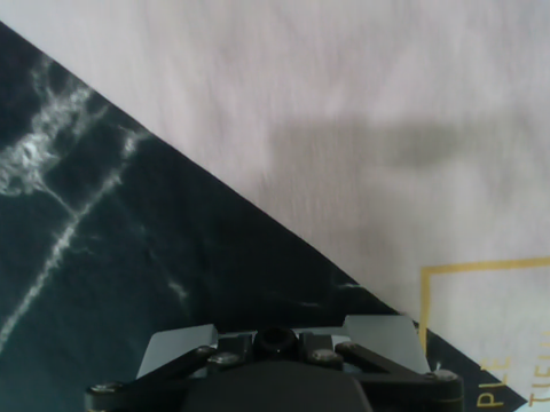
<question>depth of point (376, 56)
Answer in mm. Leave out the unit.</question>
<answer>260</answer>
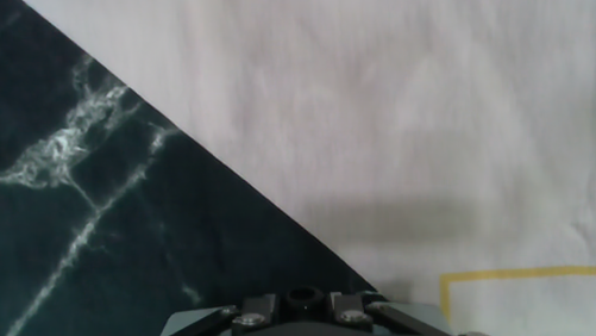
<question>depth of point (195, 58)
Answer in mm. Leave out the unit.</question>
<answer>294</answer>
